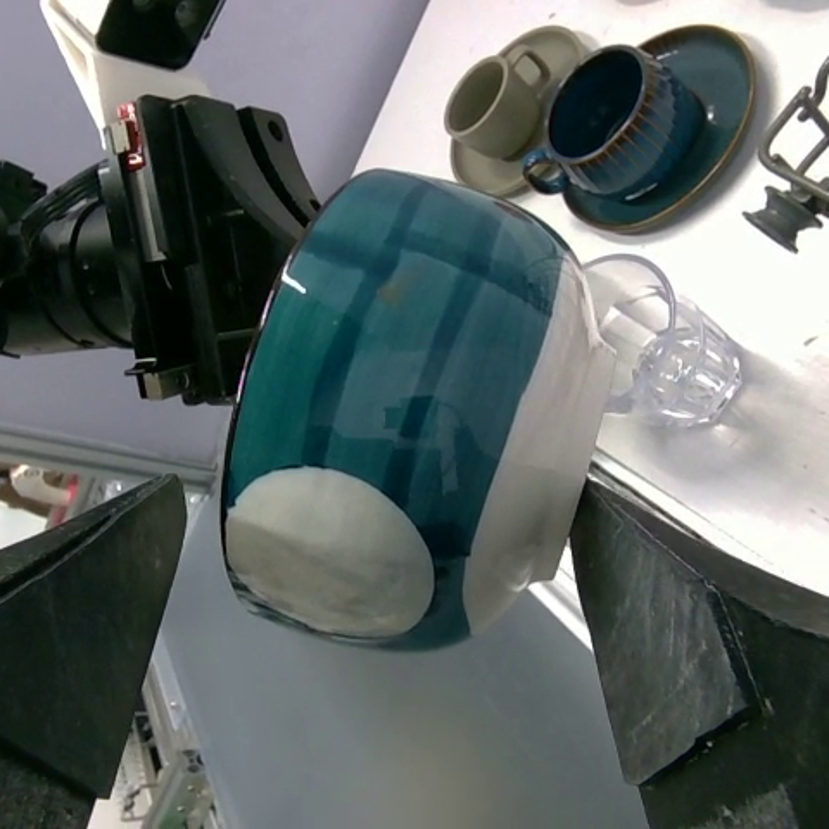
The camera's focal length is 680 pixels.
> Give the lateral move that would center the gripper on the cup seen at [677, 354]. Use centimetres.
17.0 cm to the right
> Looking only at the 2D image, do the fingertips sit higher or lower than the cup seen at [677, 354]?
Lower
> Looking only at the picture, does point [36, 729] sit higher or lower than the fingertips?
Lower
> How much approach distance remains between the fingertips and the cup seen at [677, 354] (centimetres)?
Approx. 20.3 cm
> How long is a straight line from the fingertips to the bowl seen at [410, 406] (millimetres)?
Approx. 43 mm
